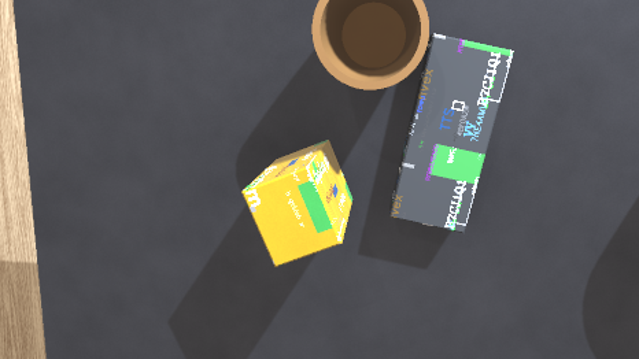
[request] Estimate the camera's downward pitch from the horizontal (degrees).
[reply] 75
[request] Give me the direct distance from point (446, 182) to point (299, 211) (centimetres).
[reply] 8
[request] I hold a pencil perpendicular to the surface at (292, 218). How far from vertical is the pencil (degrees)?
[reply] 0
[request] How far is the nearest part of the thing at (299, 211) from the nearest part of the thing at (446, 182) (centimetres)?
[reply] 2
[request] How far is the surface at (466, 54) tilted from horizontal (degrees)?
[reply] 0
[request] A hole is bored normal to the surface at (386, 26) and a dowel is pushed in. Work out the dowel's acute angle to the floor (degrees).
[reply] 90
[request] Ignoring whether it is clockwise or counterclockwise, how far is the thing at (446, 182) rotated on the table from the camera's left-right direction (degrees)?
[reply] 79
